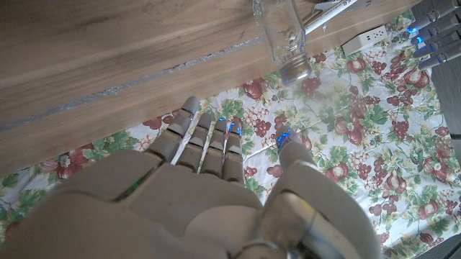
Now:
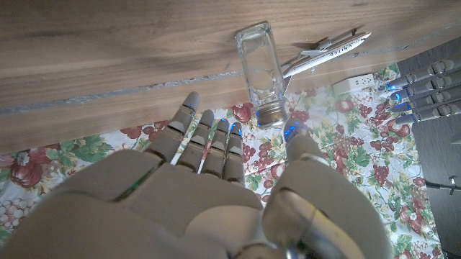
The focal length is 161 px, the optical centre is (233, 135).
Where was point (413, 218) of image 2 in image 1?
[438, 168]
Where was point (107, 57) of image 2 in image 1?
[141, 38]
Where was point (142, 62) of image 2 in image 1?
[168, 40]
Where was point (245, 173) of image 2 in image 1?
[264, 148]
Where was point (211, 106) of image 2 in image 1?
[222, 87]
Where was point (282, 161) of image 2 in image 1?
[299, 130]
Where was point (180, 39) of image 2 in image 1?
[203, 10]
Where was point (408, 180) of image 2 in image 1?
[430, 131]
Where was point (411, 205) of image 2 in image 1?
[435, 156]
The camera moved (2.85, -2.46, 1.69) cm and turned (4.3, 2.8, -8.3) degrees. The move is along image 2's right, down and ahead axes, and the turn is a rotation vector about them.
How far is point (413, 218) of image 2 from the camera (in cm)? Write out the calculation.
Match in image 1: (438, 168)
Lens distortion: small, but non-square pixels can throw off triangulation
Depth: about 67.3 cm
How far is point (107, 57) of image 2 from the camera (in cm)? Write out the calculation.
Match in image 1: (141, 38)
Lens distortion: small, but non-square pixels can throw off triangulation
Depth: about 15.1 cm
